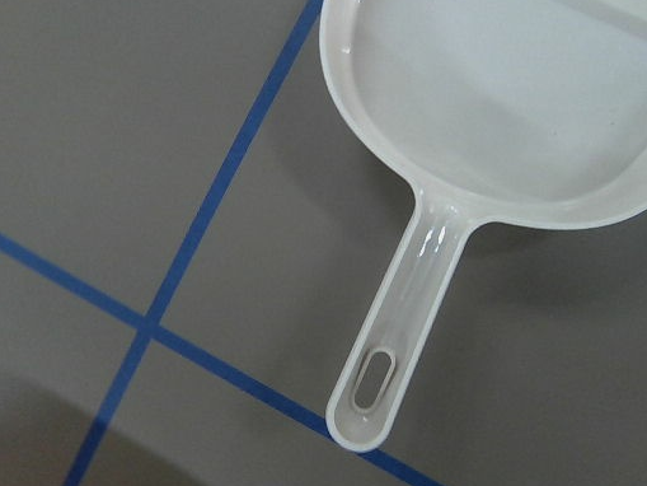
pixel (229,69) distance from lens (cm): 36.9
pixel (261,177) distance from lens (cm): 37.0
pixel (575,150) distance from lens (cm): 34.6
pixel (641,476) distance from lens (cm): 35.2
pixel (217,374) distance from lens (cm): 37.9
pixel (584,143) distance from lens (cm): 34.5
